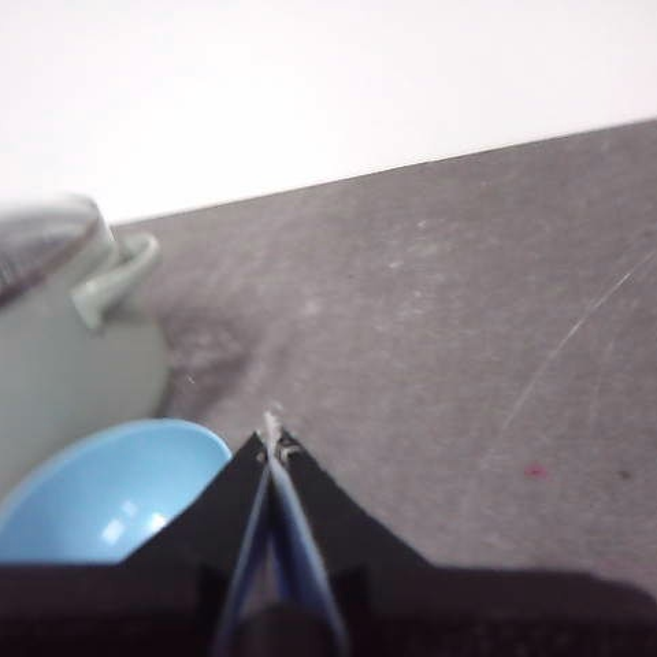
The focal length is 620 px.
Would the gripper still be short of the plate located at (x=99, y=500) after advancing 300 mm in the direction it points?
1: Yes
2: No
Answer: 2
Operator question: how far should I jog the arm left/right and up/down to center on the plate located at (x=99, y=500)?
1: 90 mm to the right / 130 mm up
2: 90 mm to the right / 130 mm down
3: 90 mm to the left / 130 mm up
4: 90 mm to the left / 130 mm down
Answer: 4
